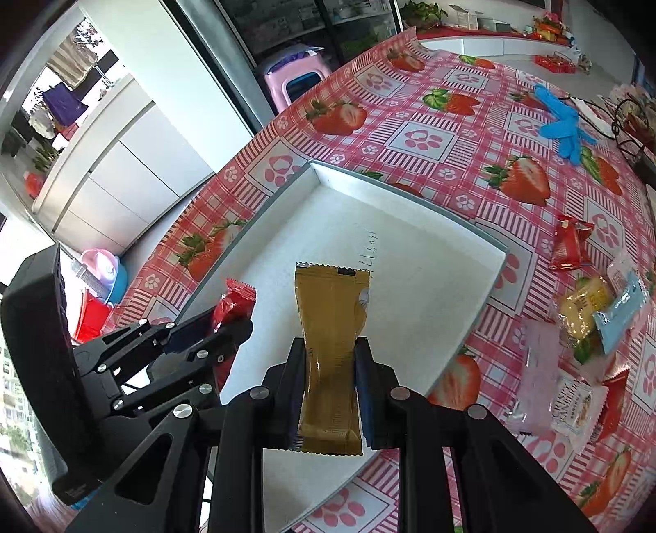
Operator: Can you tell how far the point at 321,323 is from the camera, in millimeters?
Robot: around 118 millimeters
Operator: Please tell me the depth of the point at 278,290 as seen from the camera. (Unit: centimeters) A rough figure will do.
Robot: around 23 centimeters
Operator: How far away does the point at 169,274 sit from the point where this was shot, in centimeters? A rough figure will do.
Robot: around 25 centimeters
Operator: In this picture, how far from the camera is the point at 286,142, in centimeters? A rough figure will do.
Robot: around 28 centimeters
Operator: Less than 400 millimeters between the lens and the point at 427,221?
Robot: yes
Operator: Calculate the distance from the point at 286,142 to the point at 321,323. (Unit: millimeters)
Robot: around 261 millimeters
